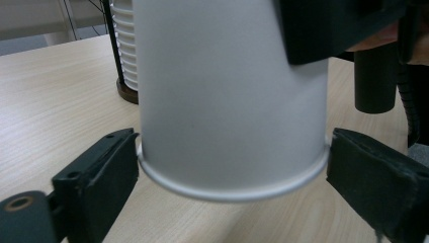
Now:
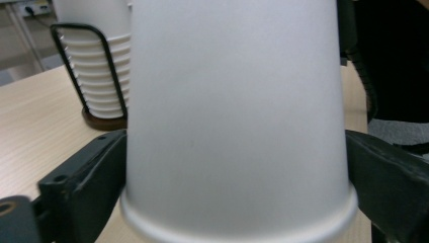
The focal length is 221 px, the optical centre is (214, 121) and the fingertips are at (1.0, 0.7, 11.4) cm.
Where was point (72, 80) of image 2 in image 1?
[113, 49]
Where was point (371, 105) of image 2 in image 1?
[412, 130]
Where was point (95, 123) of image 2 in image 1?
[128, 94]
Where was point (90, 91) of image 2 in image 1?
[129, 62]
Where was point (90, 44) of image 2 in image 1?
[131, 14]
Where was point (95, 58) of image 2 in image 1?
[132, 29]
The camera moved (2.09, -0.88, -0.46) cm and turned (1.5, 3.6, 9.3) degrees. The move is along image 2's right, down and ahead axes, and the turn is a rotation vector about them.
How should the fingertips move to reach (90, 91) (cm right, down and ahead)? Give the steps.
In image 1: (129, 62)
Lens distortion: small
Without the rotation = (129, 62) rotated by (-1.5, -3.6, -9.3) degrees = (105, 83)
Shift in x = 105 - 90 = 15 px
Pixels from centre = 105 - 214 = -109 px
Depth = (focal length × move right - pixels from centre × move ahead) / shift = (221 × 2.09 - (-109) × (-0.46)) / 15 = (461.89 - 50.14) / 15 = 411.75 / 15 = 27.4 cm
Right of the camera ≈ -15.5 cm
Down from the camera ≈ -3.8 cm
Offset = (right, down, depth) - fingertips = (-15.5, -3.8, 27.4) - (1.0, 0.7, 11.4) = (-16.5, -4.5, 16.0) cm
If I closed now, would that point be between the fingertips? no
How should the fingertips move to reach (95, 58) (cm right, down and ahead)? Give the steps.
In image 1: (132, 29)
Lens distortion: small
Without the rotation = (132, 29) rotated by (-1.5, -3.6, -9.3) degrees = (103, 49)
Shift in y = 49 - 58 = -9 px, too small to triangulate
Depth ≈ 23.9 cm
Right of the camera ≈ -13.0 cm
Down from the camera ≈ -7.0 cm
Offset = (right, down, depth) - fingertips = (-13.0, -7.0, 23.9) - (1.0, 0.7, 11.4) = (-14.0, -7.7, 12.5) cm
If I closed now, would that point be between the fingertips? no
